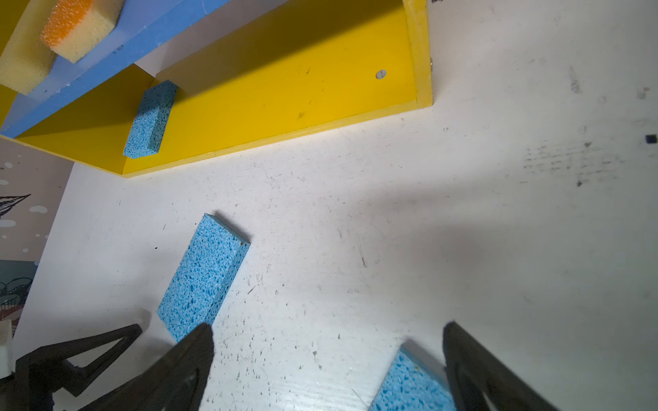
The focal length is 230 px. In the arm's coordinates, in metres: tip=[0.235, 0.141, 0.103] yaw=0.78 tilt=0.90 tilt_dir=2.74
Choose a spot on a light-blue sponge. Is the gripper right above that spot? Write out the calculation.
Light-blue sponge: pixel (414, 388)
Where the gripper would land: (383, 316)
Gap right in the picture: about 0.019 m
Gap up in the picture: about -0.037 m
Picture right, in the arm's axes = (cos(yaw), sin(yaw)) = (cos(0.78), sin(0.78)) = (0.711, 0.703)
Picture up, in the arm's axes = (-sin(yaw), cos(yaw)) = (-0.703, 0.711)
Move = gap right * picture right + gap up * picture up = 0.019 * (0.711, 0.703) + (-0.037) * (-0.703, 0.711) = (0.040, -0.013) m
Target = tip + move = (0.235, 0.141) + (0.040, -0.013) = (0.275, 0.128) m
Length of the move = sqrt(0.040^2 + (-0.013)^2) = 0.042 m
Lined up (within 0.02 m)? 0.042 >= 0.02, so no
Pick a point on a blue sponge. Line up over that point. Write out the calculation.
Blue sponge: pixel (213, 257)
Where the gripper would land: (383, 316)
Gap right in the picture: about -0.181 m
Gap up in the picture: about 0.049 m
Picture right, in the arm's axes = (cos(yaw), sin(yaw)) = (cos(0.78), sin(0.78)) = (0.711, 0.703)
Picture up, in the arm's axes = (-sin(yaw), cos(yaw)) = (-0.703, 0.711)
Move = gap right * picture right + gap up * picture up = -0.181 * (0.711, 0.703) + 0.049 * (-0.703, 0.711) = (-0.163, -0.092) m
Target = tip + move = (0.235, 0.141) + (-0.163, -0.092) = (0.072, 0.049) m
Length of the move = sqrt((-0.163)^2 + (-0.092)^2) = 0.187 m
Already lined up (within 0.02 m)? 0.187 >= 0.02, so no
